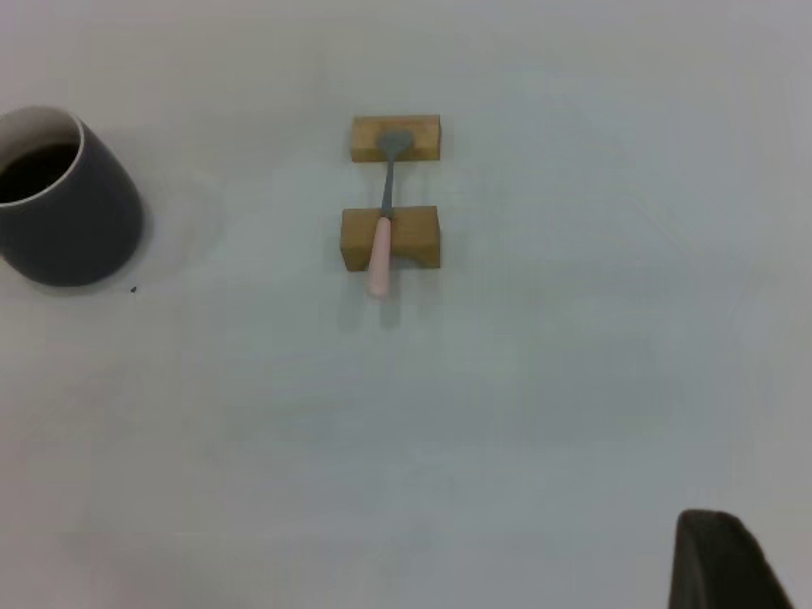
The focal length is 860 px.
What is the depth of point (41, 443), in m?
0.507
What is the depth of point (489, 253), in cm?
54.4
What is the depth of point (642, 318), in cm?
51.5
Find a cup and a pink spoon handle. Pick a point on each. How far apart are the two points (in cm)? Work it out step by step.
Cup: at (71, 206), depth ≈ 50.7 cm
Pink spoon handle: at (379, 260), depth ≈ 51.7 cm
Difference across the image ≈ 18.0 cm
Depth difference = 51.7 − 50.7 = 1.0 cm
Straight-line distance = √(difference across the image² + depth difference²) = √(18.0² + 1.0²) = 18.0 cm
